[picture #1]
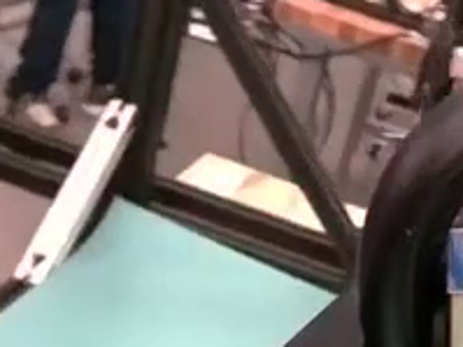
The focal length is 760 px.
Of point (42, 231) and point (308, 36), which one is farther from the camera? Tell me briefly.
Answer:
Point (308, 36) is further.
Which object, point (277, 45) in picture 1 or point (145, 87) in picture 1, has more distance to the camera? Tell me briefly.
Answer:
Point (277, 45) in picture 1 is further away.
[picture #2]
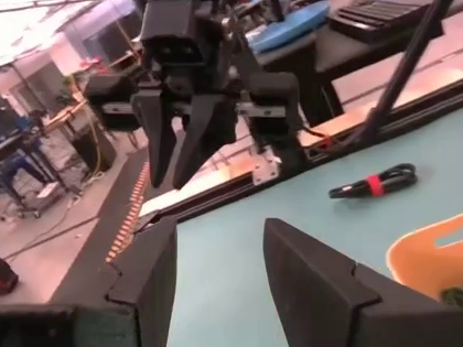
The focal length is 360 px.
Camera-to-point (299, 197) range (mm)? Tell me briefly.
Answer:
The depth is 698 mm.
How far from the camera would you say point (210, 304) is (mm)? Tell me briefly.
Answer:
I'd say 557 mm.
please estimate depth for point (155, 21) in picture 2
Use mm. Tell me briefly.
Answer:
It's about 277 mm away.
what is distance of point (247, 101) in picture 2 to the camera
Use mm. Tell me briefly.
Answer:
Looks like 310 mm.
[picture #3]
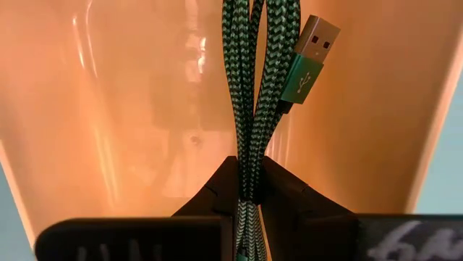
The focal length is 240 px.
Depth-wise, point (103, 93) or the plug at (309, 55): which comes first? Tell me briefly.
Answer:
The plug at (309, 55) is nearer.
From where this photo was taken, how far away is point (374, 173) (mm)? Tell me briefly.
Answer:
The camera is 75 mm from point (374, 173).
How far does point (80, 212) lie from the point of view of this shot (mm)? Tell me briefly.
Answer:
Approximately 132 mm.
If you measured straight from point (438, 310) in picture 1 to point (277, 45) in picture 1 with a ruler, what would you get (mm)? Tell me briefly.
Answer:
Estimated: 1616 mm.
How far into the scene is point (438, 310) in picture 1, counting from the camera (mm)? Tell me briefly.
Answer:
It's about 89 mm away.
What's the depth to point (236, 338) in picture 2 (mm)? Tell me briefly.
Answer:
Roughly 483 mm from the viewpoint.
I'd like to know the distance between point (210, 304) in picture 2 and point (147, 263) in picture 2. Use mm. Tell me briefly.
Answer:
Roughly 520 mm in a straight line.
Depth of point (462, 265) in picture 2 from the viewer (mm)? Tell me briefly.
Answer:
It's roughly 419 mm from the lens.
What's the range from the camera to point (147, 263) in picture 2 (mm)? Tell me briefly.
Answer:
Somewhere near 71 mm.
